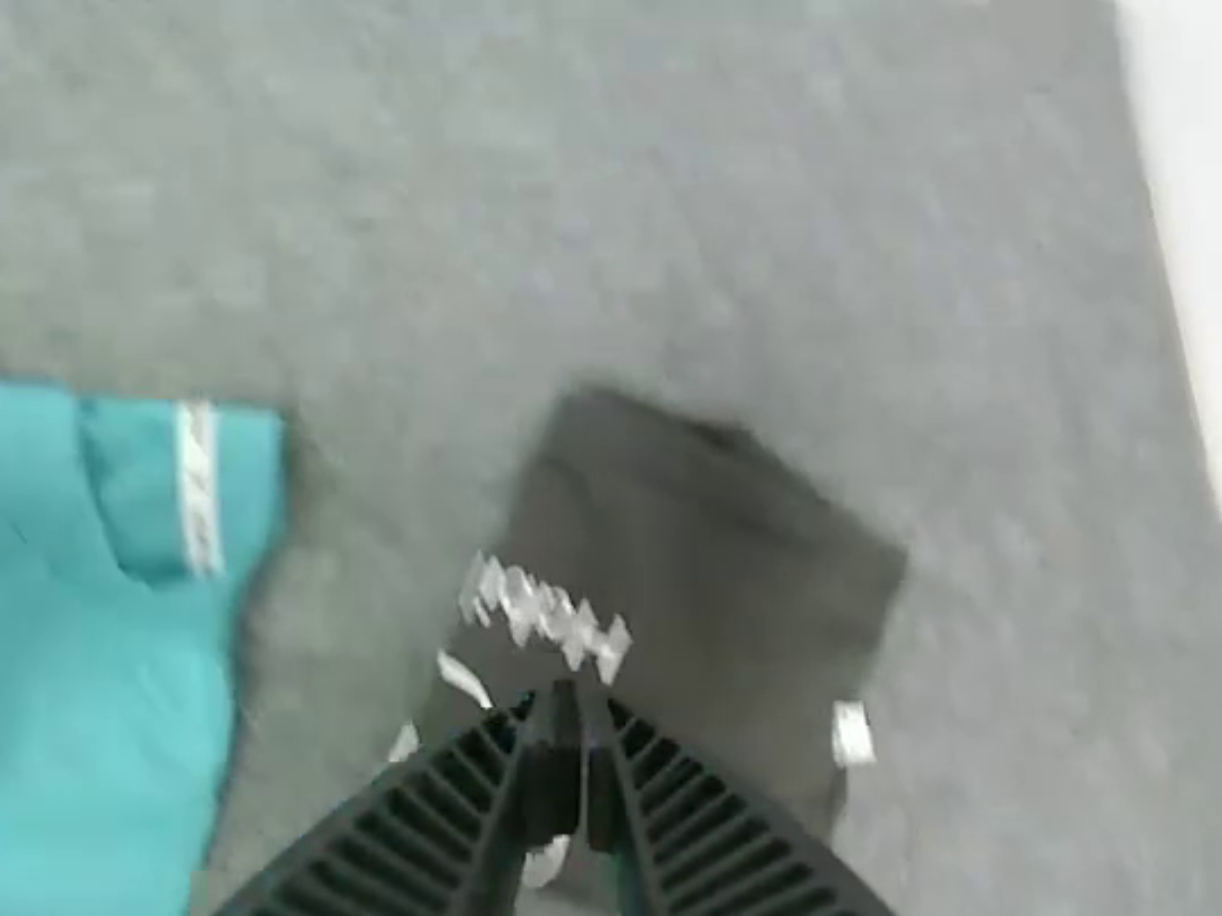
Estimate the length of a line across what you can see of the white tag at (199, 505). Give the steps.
True size ≈ 5.5 cm
Edges: (193, 401), (204, 573)
Size in pixels = sqrt((204 - 193)^2 + (573 - 401)^2) = 172 px
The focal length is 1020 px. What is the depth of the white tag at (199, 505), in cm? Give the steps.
Depth = focal length * true size / size in pixels = 1020 * 5.5 / 172 = 32.6 cm
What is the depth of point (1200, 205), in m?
0.488
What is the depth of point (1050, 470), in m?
0.446
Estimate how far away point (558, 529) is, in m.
0.338
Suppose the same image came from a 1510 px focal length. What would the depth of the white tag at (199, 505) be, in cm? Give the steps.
Depth = focal length * true size / size in pixels = 1510 * 5.5 / 172 = 48.3 cm
